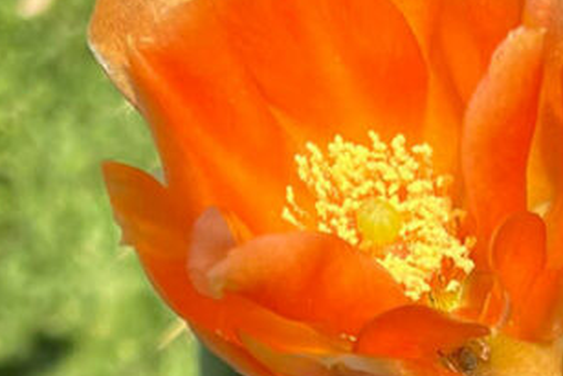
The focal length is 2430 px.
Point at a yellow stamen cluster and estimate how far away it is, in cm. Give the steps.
Position in the image: (386, 210)
Edge pixels: (299, 153), (470, 270)
Apparent size = √((470 − 299)² + (270 − 153)²) = 207 px
Real size ≈ 3.6 cm
Distance = focal length × real size ÷ apparent size = 2430 × 3.6 ÷ 207 = 42.3 cm
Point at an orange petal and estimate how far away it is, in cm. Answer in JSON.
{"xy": [320, 33], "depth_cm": 40.4}
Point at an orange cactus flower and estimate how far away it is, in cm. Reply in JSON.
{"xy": [365, 131], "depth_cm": 41.8}
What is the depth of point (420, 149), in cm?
42.0
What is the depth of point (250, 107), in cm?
40.4
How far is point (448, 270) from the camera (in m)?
0.417
